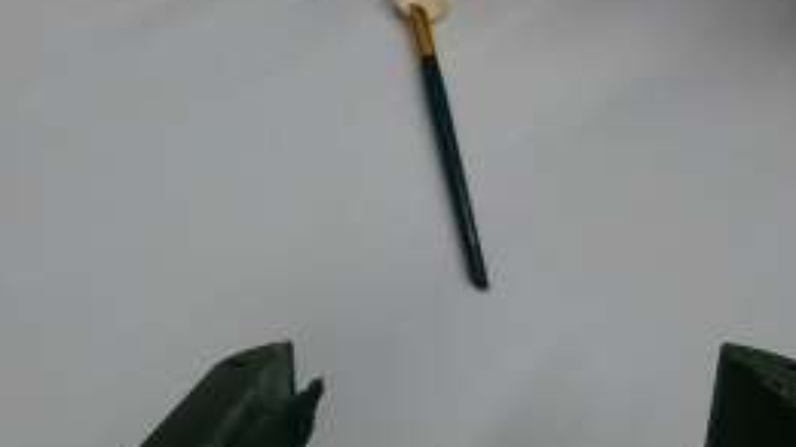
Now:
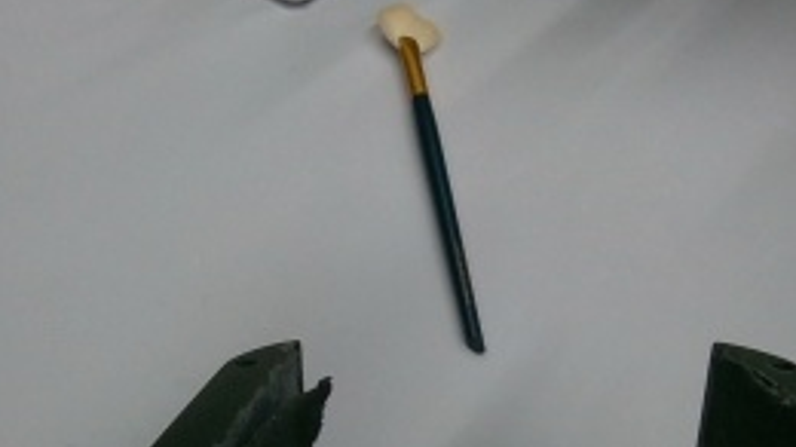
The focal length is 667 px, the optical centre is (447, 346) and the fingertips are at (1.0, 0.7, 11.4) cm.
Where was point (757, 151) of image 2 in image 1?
[763, 130]
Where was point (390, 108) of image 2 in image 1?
[398, 71]
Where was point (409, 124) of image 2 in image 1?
[417, 85]
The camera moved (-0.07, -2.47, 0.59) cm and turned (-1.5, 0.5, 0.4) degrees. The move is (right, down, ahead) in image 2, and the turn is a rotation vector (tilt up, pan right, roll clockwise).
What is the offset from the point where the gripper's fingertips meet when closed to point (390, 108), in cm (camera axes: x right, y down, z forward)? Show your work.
Match in image 1: (398, 71)
Lens distortion: small
Corrected for the turn = (398, 71) rotated by (1.5, -0.5, -0.4) degrees = (390, 51)
Disparity in y = 51 - 108 = -57 px
Pixels from centre = 51 - 346 = -295 px
Depth = (focal length · move down - pixels from centre · move ahead) / disparity = (667 · (-2.47) - (-295) · 0.59) / (-57) = (-1647.49 - (-174.05)) / (-57) = -1473.44 / (-57) = 25.8 cm
Right of the camera = (x - centre x) · depth / focal length = (390 - 447) · 25.8 / 667 = -2.2 cm
Down from the camera = (y - centre y) · depth / focal length = (108 - 346) · 25.8 / 667 = -9.2 cm
From the fingertips = (right, down, depth) - fingertips = (-2.2, -9.2, 25.8) - (1.0, 0.7, 11.4) = (-3.2, -9.9, 14.4) cm
Is that point where the fingertips would close? no
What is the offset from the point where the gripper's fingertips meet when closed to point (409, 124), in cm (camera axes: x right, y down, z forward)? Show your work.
Match in image 1: (417, 85)
Lens distortion: small
Corrected for the turn = (417, 85) rotated by (1.5, -0.5, -0.4) degrees = (409, 65)
Disparity in y = 65 - 124 = -59 px
Pixels from centre = 65 - 346 = -281 px
Depth = (focal length · move down - pixels from centre · move ahead) / disparity = (667 · (-2.47) - (-281) · 0.59) / (-59) = (-1647.49 - (-165.79)) / (-59) = -1481.7 / (-59) = 25.1 cm
Right of the camera = (x - centre x) · depth / focal length = (409 - 447) · 25.1 / 667 = -1.4 cm
Down from the camera = (y - centre y) · depth / focal length = (124 - 346) · 25.1 / 667 = -8.4 cm
From the fingertips = (right, down, depth) - fingertips = (-1.4, -8.4, 25.1) - (1.0, 0.7, 11.4) = (-2.4, -9.1, 13.7) cm
Is that point where the fingertips would close? no
